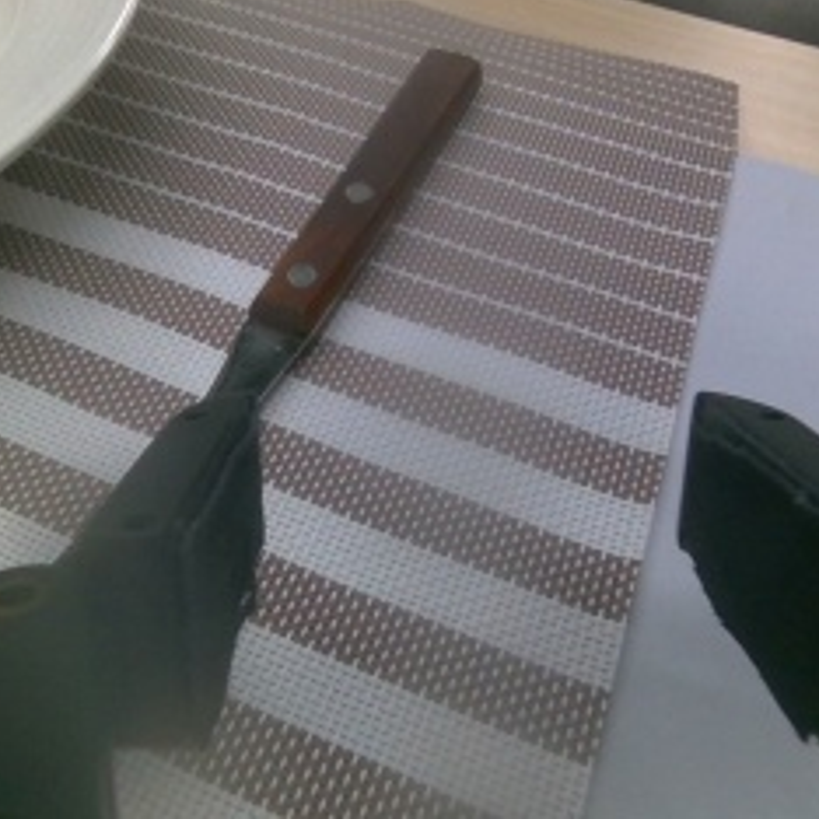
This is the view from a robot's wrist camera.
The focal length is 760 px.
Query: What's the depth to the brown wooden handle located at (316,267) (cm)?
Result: 15.2 centimetres
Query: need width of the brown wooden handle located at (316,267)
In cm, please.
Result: 1.4 centimetres
